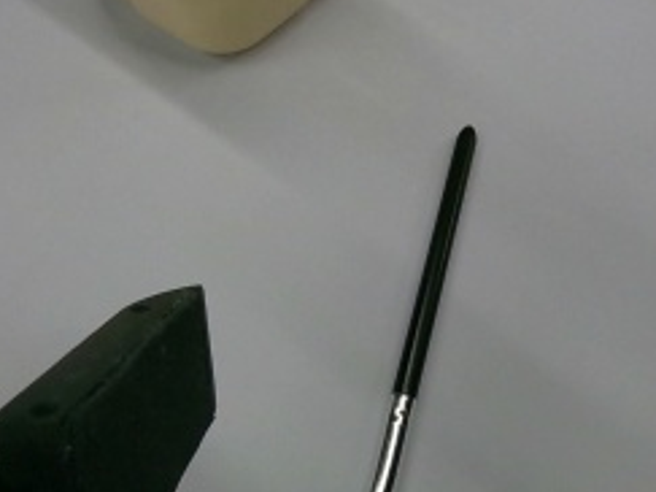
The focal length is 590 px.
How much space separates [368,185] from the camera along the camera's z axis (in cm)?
20.6

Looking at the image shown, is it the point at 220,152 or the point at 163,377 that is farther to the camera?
the point at 220,152

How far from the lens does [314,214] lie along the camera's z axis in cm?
20.1

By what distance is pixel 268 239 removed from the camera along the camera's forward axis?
19.7cm

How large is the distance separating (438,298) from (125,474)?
126 millimetres

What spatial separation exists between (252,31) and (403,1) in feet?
0.224

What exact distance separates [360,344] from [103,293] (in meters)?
0.080

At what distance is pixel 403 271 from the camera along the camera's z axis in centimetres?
19.1

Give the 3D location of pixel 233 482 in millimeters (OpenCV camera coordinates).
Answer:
(-26, 65, 164)

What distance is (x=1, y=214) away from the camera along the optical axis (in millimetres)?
202

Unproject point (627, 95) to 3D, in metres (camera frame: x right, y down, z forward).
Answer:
(0.120, -0.060, 0.223)

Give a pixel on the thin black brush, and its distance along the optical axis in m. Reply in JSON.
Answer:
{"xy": [425, 331], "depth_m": 0.178}

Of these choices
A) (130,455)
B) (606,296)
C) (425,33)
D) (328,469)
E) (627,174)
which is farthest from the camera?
(425,33)

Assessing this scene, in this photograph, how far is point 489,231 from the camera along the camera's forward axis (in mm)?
197

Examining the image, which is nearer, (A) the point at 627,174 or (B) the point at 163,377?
(B) the point at 163,377

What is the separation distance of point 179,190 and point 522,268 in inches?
4.63

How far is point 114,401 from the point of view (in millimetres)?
73

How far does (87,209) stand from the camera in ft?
0.665
